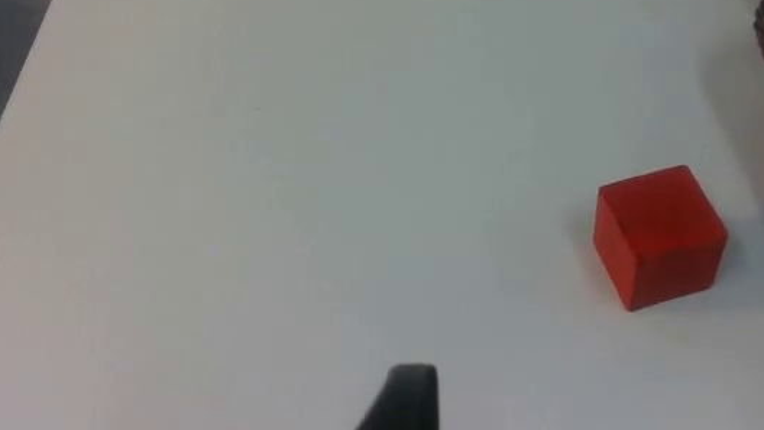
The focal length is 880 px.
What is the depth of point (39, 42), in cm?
63.4
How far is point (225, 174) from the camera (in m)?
0.543
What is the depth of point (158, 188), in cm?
53.8
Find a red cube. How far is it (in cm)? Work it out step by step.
Position in the image: (660, 236)
Edges: (642, 175), (678, 297)
Apparent size = sqrt((678 - 642)^2 + (297 - 175)^2) = 127 px
Actual size ≈ 6.6 cm
Distance from the camera = focal length * actual size / apparent size = 880 * 6.6 / 127 = 45.7 cm
